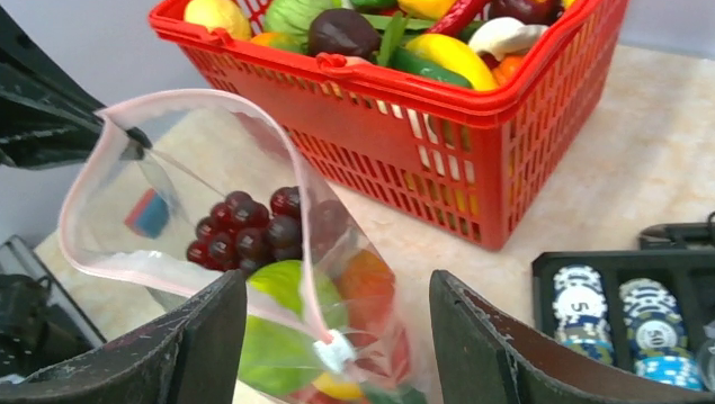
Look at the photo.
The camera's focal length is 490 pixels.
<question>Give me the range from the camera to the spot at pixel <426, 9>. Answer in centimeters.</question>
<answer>Roughly 57.6 cm from the viewpoint.</answer>
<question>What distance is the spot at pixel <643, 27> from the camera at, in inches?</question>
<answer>Depth: 25.6 in.</answer>
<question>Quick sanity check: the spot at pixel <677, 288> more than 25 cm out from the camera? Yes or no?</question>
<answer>Yes.</answer>
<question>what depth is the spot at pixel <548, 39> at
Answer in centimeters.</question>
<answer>Roughly 32.6 cm from the viewpoint.</answer>
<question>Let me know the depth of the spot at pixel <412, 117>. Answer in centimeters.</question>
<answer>It's about 39.0 cm away.</answer>
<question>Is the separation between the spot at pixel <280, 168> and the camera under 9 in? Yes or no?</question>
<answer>No.</answer>
